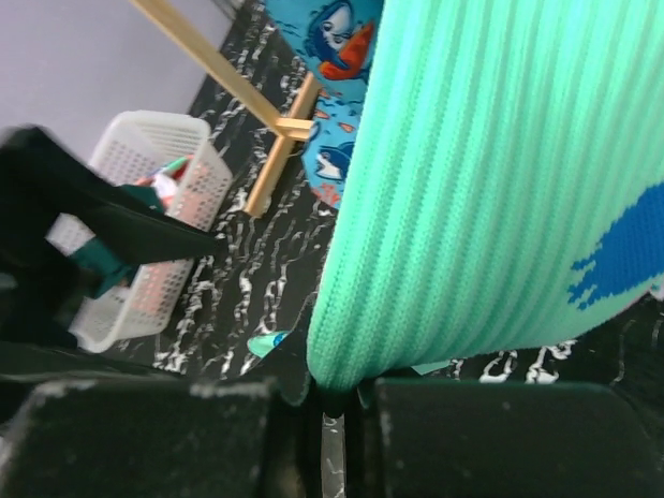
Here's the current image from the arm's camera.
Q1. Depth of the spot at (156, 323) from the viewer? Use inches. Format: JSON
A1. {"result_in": 25}

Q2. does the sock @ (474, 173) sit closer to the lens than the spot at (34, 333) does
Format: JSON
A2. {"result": true}

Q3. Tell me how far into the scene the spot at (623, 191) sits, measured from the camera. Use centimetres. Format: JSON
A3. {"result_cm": 10}

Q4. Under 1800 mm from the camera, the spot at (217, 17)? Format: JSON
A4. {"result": true}

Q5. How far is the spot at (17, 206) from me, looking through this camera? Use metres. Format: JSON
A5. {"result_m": 0.23}

